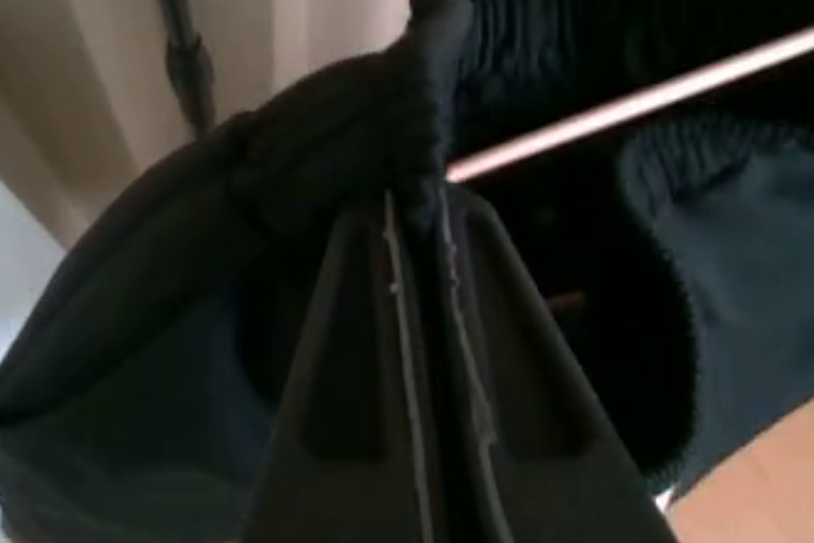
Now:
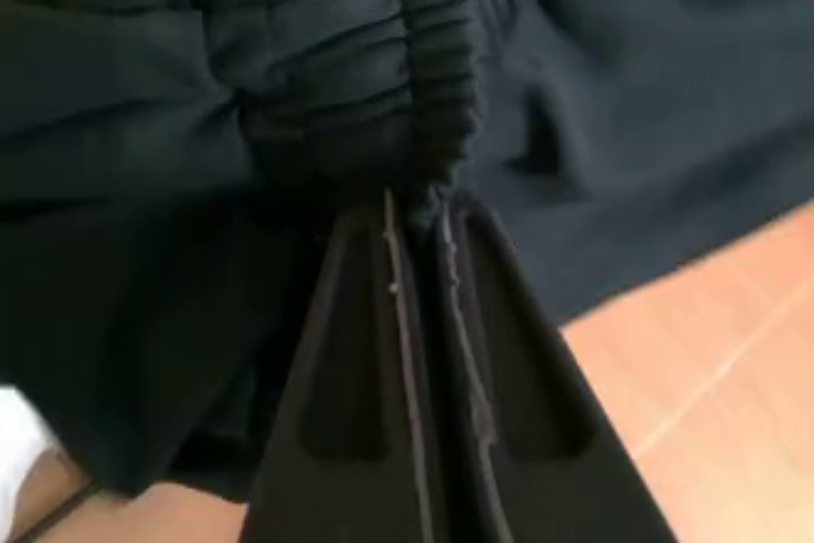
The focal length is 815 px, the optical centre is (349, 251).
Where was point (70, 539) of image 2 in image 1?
out of view
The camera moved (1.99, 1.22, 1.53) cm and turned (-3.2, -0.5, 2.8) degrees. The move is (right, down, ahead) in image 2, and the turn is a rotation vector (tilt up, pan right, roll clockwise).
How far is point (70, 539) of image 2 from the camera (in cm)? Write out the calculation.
In image 1: out of view, so can't triangulate
Estimated depth ~ 121.7 cm
